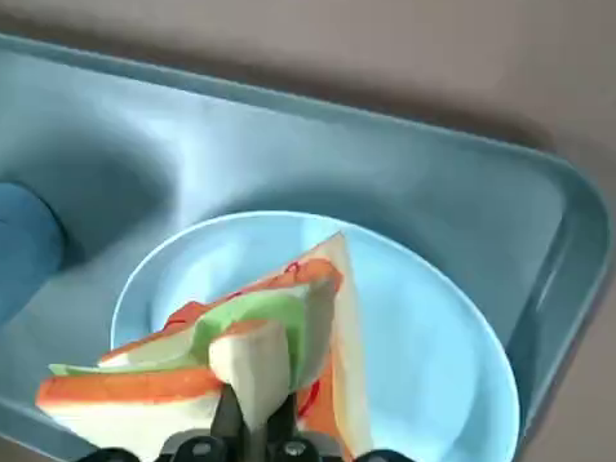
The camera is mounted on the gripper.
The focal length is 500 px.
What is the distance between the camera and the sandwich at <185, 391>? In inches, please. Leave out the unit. 5.5
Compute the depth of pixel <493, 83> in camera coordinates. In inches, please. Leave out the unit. 7.0
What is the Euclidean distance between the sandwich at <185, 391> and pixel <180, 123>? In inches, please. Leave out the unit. 4.6
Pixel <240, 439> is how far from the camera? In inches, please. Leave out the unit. 4.8
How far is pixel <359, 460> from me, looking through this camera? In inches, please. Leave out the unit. 4.2
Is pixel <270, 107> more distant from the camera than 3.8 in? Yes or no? Yes.
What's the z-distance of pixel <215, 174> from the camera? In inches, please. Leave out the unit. 8.5
